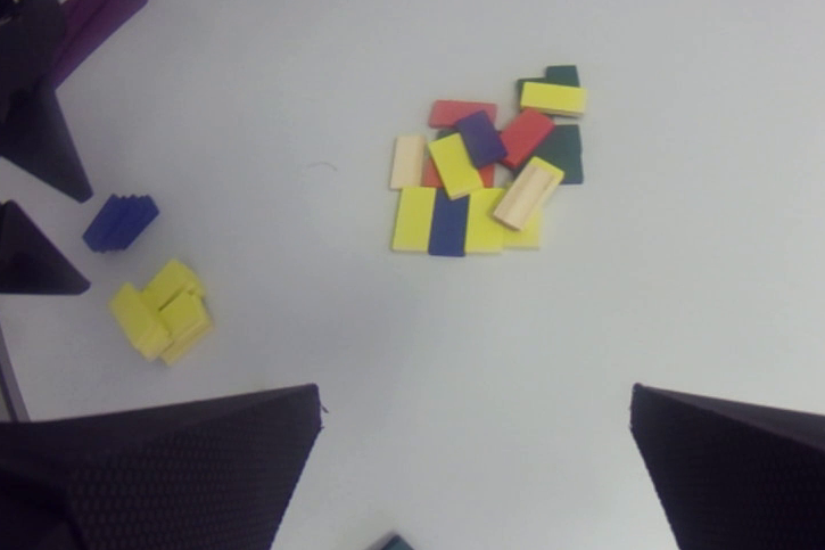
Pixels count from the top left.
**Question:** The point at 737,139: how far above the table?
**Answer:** 0.0 inches

